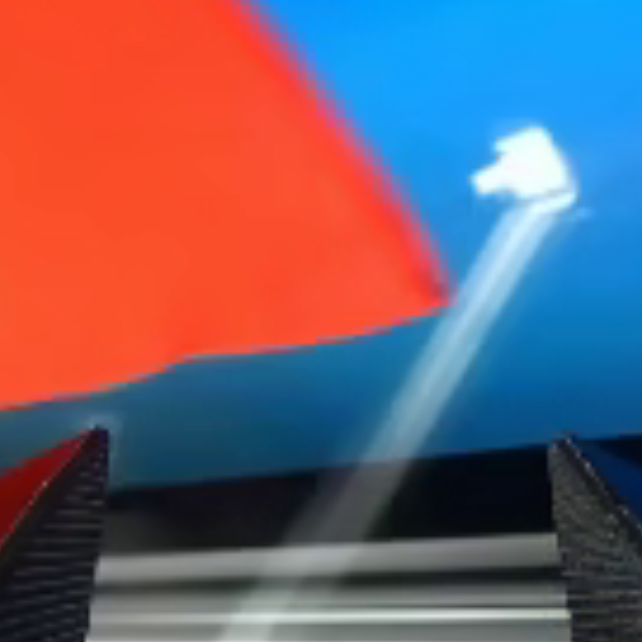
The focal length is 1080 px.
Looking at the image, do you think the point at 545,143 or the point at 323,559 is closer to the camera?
the point at 545,143

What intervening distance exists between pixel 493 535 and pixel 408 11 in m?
0.161

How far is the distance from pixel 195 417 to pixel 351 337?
0.224 ft

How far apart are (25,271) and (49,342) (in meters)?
0.027

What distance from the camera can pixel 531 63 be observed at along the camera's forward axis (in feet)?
0.837

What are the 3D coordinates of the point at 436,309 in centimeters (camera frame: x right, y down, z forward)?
(3.1, -0.3, 29.7)

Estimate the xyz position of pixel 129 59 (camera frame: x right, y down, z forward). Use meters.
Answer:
(-0.052, -0.071, 0.291)

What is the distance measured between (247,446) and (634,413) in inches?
4.79

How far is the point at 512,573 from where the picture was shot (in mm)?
340

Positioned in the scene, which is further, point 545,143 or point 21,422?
point 21,422

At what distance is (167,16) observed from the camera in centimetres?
28.1

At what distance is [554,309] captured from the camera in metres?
0.284

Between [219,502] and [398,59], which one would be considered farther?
[219,502]

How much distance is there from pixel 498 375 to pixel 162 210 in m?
0.106

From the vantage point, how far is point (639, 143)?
25.5 centimetres

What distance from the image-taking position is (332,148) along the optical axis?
28.3cm

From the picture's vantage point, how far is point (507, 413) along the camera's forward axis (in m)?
0.307

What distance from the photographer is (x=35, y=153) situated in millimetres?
318

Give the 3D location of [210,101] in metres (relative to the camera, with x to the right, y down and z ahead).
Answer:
(-0.030, -0.059, 0.289)

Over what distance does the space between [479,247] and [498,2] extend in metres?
0.062

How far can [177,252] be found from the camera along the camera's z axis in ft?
1.041
